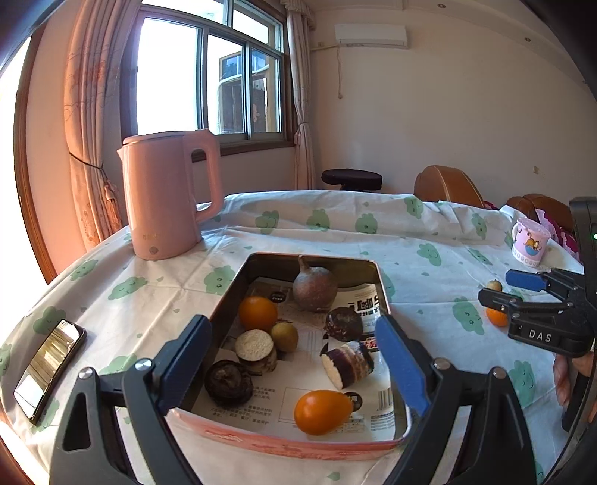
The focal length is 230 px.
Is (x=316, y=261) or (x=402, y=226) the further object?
(x=402, y=226)

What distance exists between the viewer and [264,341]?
6.73 inches

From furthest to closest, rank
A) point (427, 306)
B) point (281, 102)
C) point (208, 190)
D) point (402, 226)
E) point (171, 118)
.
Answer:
point (281, 102), point (208, 190), point (171, 118), point (402, 226), point (427, 306)

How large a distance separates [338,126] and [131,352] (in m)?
2.655

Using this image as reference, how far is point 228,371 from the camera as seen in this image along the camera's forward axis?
0.151 metres

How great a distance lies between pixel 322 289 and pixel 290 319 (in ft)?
0.157

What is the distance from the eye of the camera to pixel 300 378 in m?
0.171

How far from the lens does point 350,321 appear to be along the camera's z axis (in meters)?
0.198

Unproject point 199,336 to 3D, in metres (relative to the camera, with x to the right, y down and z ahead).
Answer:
(-0.042, 0.037, 0.093)

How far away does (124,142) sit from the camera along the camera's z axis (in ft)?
0.867

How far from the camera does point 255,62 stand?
4.928 ft

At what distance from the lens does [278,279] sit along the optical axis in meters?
0.286

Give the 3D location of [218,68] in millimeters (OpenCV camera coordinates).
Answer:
(-541, -1372, 1190)

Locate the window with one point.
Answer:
(209, 80)

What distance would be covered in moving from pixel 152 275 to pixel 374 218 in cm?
40.3

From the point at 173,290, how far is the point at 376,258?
11.78 inches

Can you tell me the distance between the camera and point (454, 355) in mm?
169

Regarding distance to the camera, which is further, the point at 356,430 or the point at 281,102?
the point at 281,102

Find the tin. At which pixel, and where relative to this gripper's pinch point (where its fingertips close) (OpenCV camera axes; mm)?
[377,271], offset (91, -18, 100)
